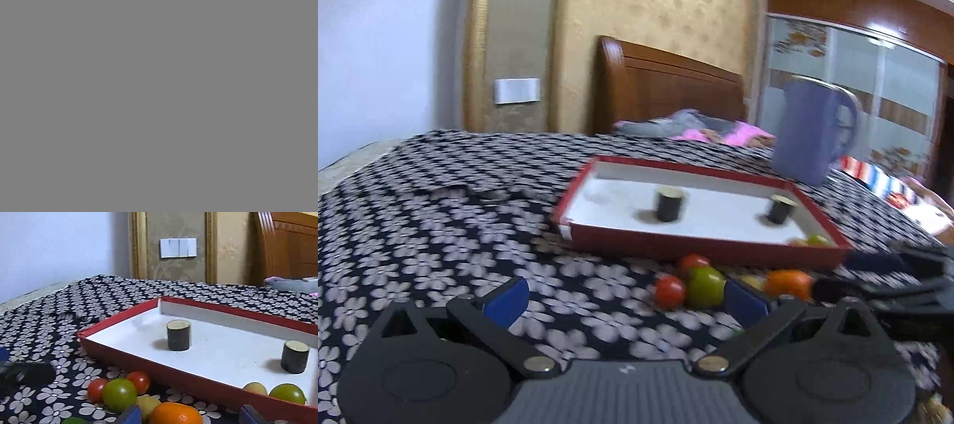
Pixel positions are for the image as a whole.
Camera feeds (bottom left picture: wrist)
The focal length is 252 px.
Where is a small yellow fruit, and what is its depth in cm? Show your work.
Position in the image: (254, 388)
Edges: (245, 385), (266, 389)
Apparent size = √((266 − 245)² + (389 − 385)²) = 21 px
Real size ≈ 2.0 cm
Distance = focal length × real size ÷ apparent size = 252 × 2.0 ÷ 21 = 24.0 cm
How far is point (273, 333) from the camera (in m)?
0.37
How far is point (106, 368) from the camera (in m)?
0.31
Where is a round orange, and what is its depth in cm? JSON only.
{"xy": [175, 423], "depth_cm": 18.1}
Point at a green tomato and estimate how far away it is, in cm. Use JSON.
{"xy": [288, 393], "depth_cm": 21.1}
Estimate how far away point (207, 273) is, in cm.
119.0
